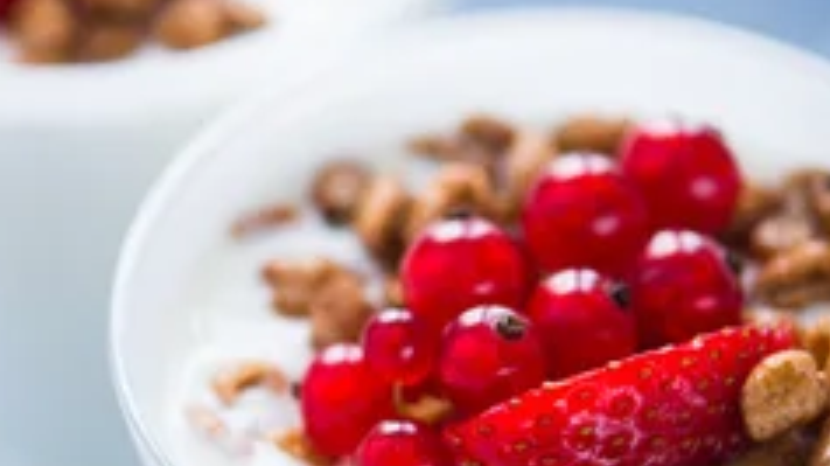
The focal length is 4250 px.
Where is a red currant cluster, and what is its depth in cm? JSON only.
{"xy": [530, 306], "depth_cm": 36.9}
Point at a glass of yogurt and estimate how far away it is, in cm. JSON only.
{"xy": [8, 131], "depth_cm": 41.0}
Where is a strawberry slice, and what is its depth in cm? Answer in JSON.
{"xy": [611, 436], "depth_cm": 35.4}
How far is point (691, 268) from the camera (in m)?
0.368
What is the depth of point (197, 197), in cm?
38.9
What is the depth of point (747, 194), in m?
0.386
